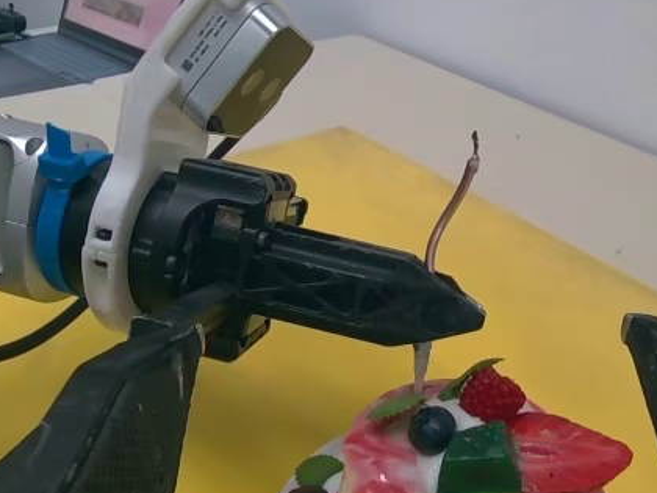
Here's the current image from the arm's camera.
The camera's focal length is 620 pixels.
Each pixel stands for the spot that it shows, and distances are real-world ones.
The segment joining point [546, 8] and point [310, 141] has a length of 33.4 cm.
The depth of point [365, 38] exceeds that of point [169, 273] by 66.7 cm.
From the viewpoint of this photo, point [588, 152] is 59.3 cm away.
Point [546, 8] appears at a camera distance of 66.2 cm.
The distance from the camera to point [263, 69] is 18.7 cm.
